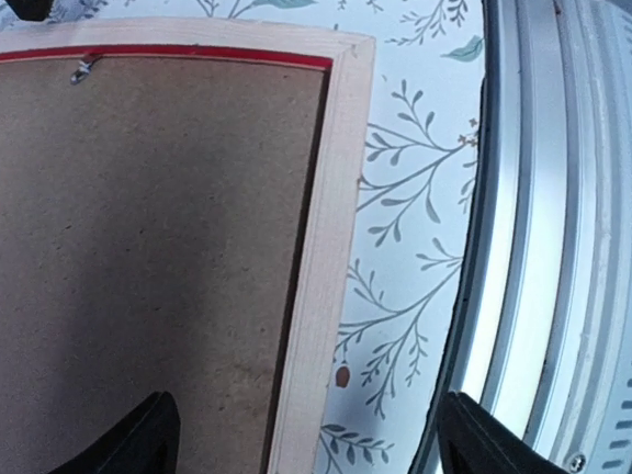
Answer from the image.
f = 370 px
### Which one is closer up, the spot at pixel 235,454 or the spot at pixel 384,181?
The spot at pixel 235,454, I think.

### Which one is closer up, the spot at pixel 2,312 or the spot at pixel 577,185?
The spot at pixel 2,312, I think.

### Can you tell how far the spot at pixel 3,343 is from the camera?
It's 12.1 cm away.

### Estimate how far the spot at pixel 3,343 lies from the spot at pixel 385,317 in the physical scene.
Around 16.6 cm.

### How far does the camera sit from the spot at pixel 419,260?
Approximately 14.2 cm.

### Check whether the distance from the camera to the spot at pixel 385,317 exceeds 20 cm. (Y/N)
N

